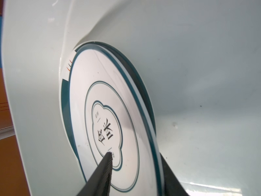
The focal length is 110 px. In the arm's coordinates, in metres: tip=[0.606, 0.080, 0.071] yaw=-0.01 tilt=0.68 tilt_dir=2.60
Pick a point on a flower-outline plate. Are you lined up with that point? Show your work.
Flower-outline plate: pixel (106, 118)
Where the gripper would land if lowered vertically: (140, 148)
Gap right in the picture ≈ -0.053 m
Gap up in the picture ≈ 0.016 m
Picture right, in the arm's axes = (cos(yaw), sin(yaw)) = (cos(-0.01), sin(-0.01)) = (1.000, -0.010)
Picture up, in the arm's axes = (-sin(yaw), cos(yaw)) = (0.010, 1.000)
Move = gap right × picture right + gap up × picture up = -0.053 × (1.000, -0.010) + 0.016 × (0.010, 1.000) = (-0.053, 0.017) m
New position = tip + move = (0.606, 0.080) + (-0.053, 0.017) = (0.553, 0.097) m
Distance to move = √((-0.053)² + 0.017²) = 0.056 m
Lined up (within 0.02 m)? 0.056 ≥ 0.02, so no
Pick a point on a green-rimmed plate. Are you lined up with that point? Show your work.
Green-rimmed plate: pixel (64, 101)
Where the gripper would land if lowered vertically: (140, 148)
Gap right in the picture ≈ -0.165 m
Gap up in the picture ≈ 0.022 m
Picture right, in the arm's axes = (cos(yaw), sin(yaw)) = (cos(-0.01), sin(-0.01)) = (1.000, -0.010)
Picture up, in the arm's axes = (-sin(yaw), cos(yaw)) = (0.010, 1.000)
Move = gap right × picture right + gap up × picture up = -0.165 × (1.000, -0.010) + 0.022 × (0.010, 1.000) = (-0.165, 0.024) m
New position = tip + move = (0.606, 0.080) + (-0.165, 0.024) = (0.441, 0.104) m
Distance to move = √((-0.165)² + 0.024²) = 0.167 m
Lined up (within 0.02 m)? 0.167 ≥ 0.02, so no
